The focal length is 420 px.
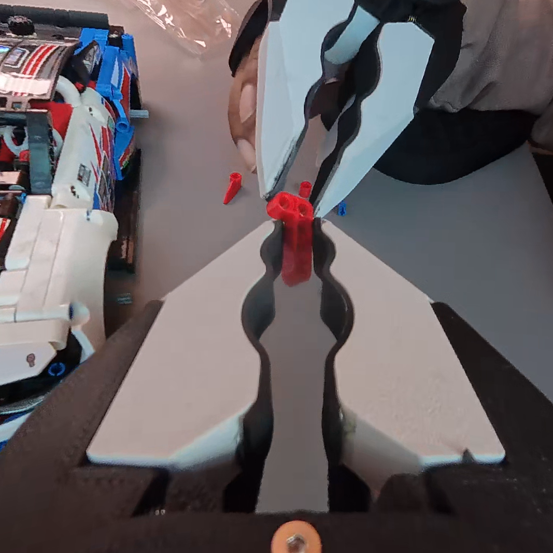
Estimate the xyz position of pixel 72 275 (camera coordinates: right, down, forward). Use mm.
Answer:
(-74, -1, 157)

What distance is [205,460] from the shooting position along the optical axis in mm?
68

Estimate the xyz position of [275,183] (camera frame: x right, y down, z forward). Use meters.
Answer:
(0.000, -0.033, 0.148)

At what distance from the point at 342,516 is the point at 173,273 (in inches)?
7.07

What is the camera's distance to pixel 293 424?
0.177 metres

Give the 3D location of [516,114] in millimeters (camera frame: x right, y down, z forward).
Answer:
(203, -137, 337)

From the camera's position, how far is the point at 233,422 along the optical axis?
70mm

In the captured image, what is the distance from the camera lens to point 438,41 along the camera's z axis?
0.586 feet

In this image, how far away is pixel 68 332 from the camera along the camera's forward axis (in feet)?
0.481

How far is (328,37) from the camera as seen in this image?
16.2 cm

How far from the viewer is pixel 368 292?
3.87 inches

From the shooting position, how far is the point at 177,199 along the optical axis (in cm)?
25.5

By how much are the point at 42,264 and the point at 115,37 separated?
0.195 m

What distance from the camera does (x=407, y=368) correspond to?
79 mm
